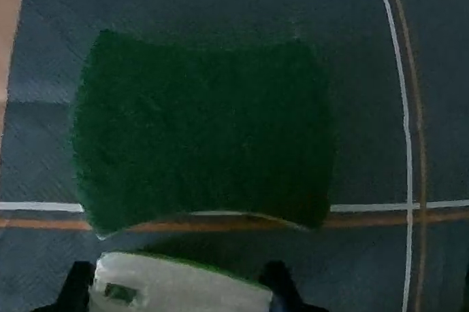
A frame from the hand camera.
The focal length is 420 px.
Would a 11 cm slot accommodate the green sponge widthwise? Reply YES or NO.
YES
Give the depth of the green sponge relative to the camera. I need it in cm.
14.4 cm
